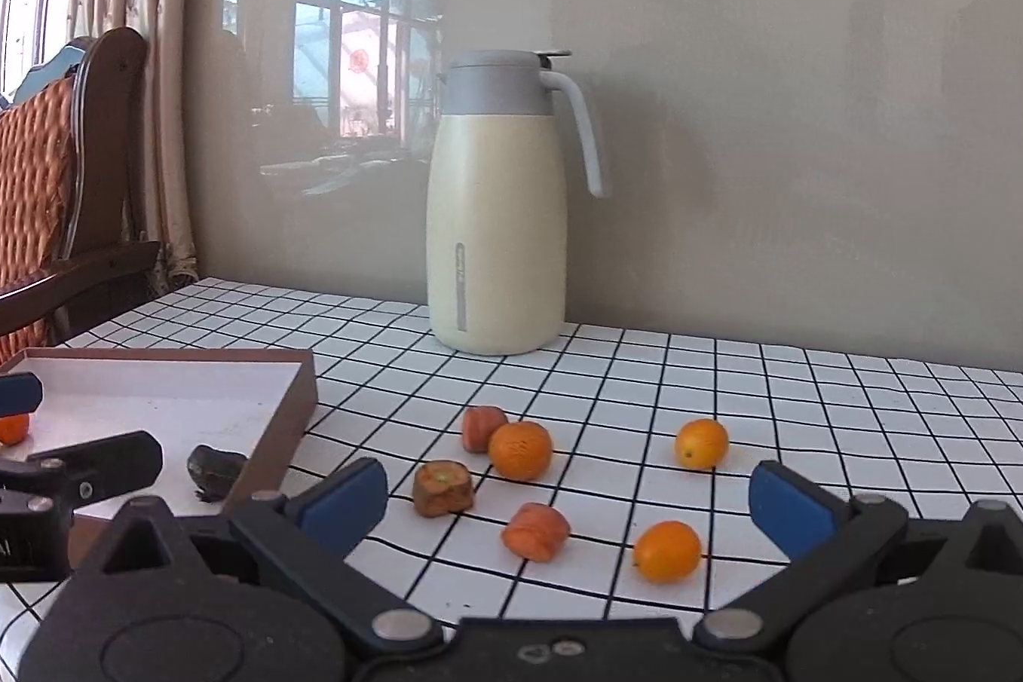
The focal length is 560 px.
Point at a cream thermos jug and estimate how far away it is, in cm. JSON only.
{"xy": [497, 185], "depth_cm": 45.9}
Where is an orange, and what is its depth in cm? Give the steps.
Position in the image: (518, 447)
Opposite edges: (487, 450), (552, 450)
Apparent span = 552 - 487 = 65 px
Actual span ≈ 3.9 cm
Distance from the camera = focal length · actual span / apparent span = 560 · 3.9 / 65 = 33.6 cm
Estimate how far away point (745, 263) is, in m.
0.560
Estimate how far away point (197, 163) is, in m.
0.696
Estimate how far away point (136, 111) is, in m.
0.610
